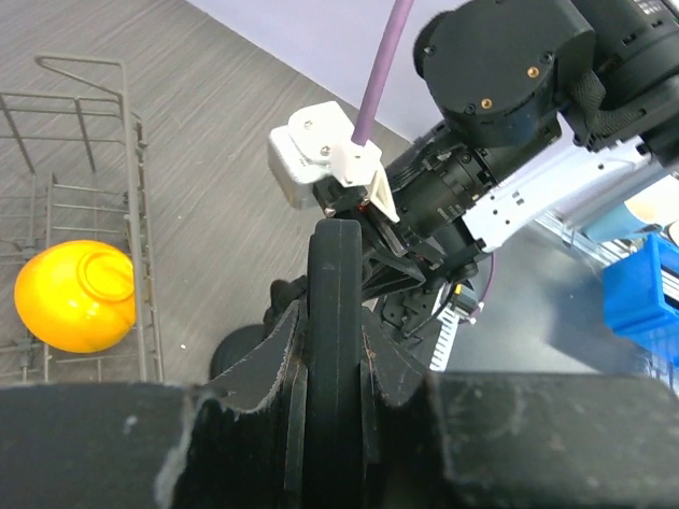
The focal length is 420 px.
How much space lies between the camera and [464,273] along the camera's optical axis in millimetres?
530

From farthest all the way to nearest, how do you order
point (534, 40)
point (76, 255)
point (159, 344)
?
point (159, 344)
point (76, 255)
point (534, 40)

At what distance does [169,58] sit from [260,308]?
435mm

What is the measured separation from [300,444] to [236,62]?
2.447ft

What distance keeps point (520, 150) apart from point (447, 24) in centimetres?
9.6

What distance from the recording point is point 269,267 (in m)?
0.57

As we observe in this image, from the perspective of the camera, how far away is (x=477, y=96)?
186mm

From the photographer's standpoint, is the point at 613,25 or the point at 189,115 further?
the point at 189,115

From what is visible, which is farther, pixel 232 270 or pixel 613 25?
pixel 232 270

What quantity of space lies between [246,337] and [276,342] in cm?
42.3

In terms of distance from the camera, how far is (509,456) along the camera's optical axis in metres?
0.03

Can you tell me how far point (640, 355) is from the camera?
73.9 centimetres

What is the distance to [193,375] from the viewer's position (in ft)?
1.56

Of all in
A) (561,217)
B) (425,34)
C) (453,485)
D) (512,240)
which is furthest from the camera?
(561,217)

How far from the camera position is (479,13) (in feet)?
0.61

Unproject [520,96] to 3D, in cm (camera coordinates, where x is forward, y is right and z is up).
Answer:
(17.8, 7.7, 6.7)

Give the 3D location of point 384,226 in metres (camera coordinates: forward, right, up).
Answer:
(0.247, 0.026, 0.016)

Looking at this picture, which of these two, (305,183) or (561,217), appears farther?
(561,217)

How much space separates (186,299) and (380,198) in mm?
354

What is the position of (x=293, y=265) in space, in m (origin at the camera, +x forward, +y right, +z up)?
(0.583, -0.064, -0.015)

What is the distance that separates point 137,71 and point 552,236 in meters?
0.77

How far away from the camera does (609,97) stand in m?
0.23

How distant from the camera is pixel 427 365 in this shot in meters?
0.58
